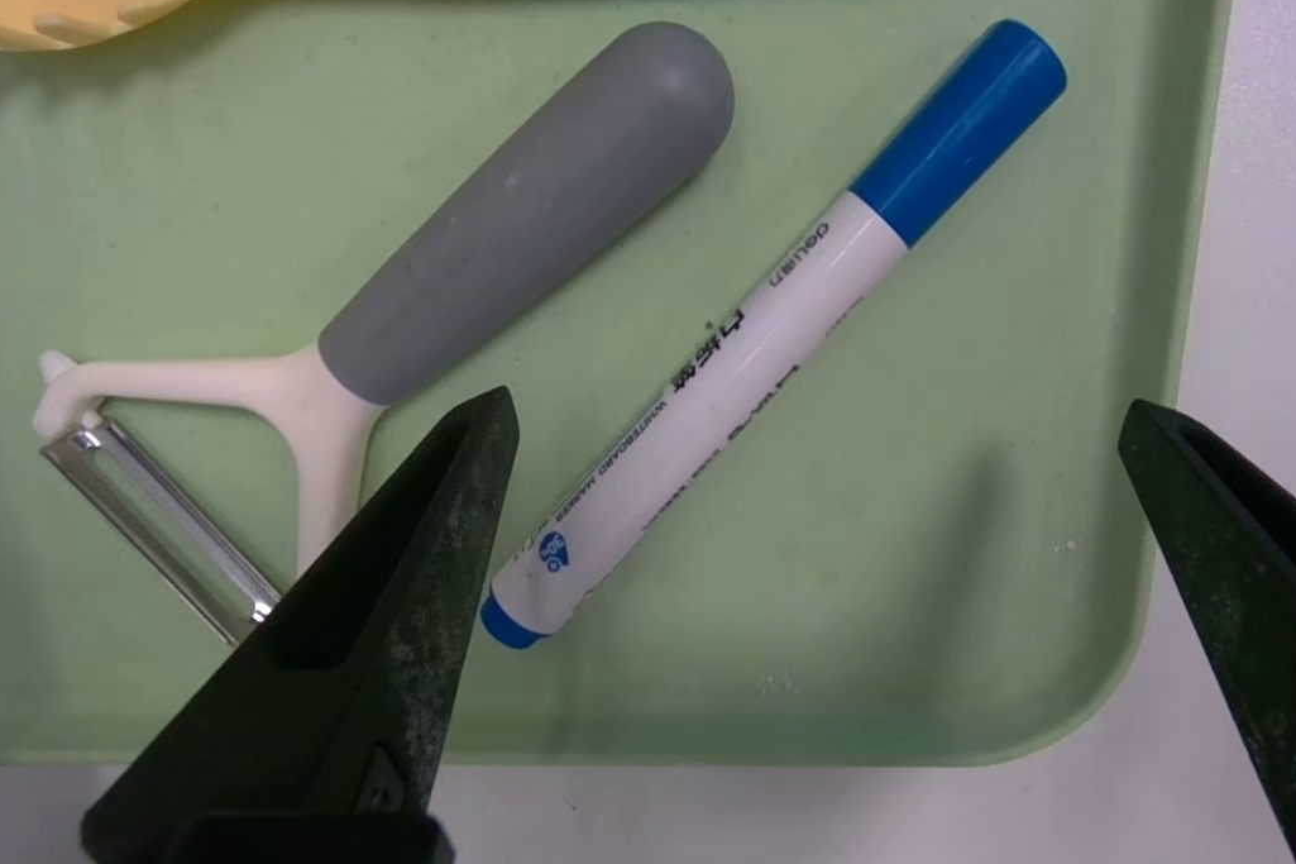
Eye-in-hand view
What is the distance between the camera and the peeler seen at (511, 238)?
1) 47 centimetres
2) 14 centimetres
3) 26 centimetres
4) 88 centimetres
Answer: 2
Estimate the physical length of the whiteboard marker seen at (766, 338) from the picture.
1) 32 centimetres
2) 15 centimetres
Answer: 2
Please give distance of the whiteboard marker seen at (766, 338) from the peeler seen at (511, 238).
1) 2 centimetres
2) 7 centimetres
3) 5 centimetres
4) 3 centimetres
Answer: 3
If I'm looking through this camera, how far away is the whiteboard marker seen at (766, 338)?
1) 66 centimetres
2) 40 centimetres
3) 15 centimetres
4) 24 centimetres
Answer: 3
